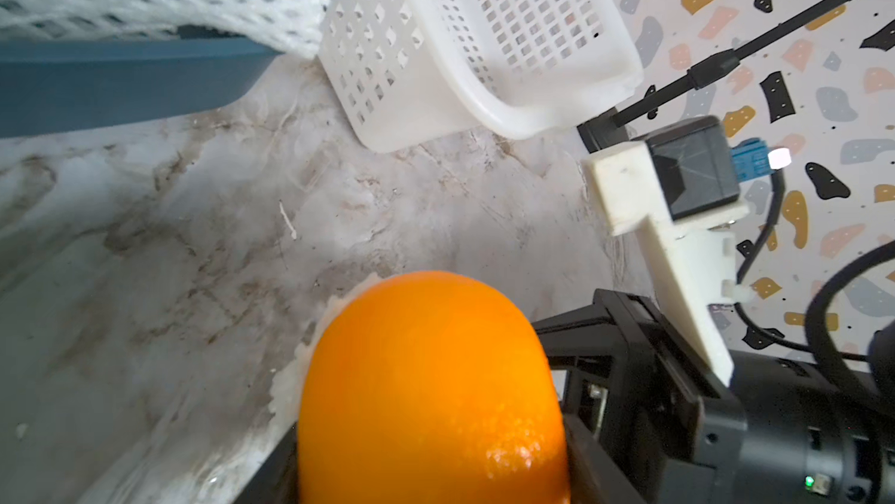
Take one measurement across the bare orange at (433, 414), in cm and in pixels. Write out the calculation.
Actual size ≈ 5.0 cm
Opposite edges: (300, 414), (560, 414)
Size in the image = 560 - 300 = 260 px
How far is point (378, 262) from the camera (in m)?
0.222
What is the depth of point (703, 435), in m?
0.123
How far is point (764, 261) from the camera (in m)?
0.509
